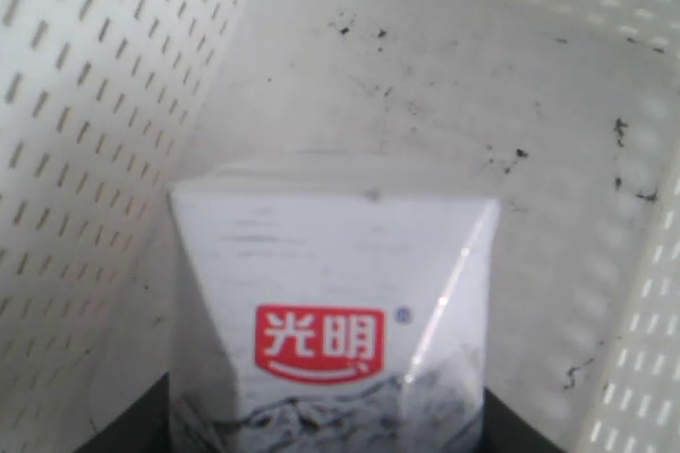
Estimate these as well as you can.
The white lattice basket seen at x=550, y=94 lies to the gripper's right.
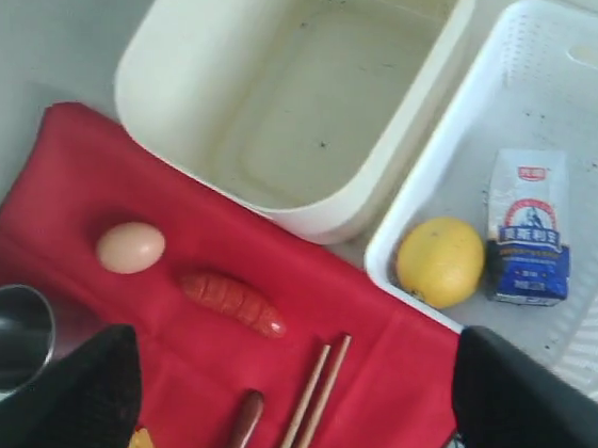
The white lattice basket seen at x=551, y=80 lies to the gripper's right.
